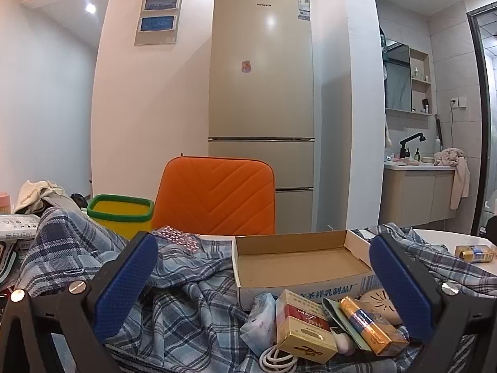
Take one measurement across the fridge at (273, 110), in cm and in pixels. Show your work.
Real size ~ 50.8 cm
Edges: (208, 110), (313, 111)
Size in the image = sqrt((313 - 208)**2 + (111 - 110)**2) = 105 px
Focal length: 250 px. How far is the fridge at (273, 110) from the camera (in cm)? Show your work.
Depth = focal length * real size / size in the image = 250 * 50.8 / 105 = 121.0 cm
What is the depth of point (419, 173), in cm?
140.2
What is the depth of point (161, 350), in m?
0.19
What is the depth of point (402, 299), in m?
0.07
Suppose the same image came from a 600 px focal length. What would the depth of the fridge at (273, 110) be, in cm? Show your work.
Depth = focal length * real size / size in the image = 600 * 50.8 / 105 = 290.3 cm
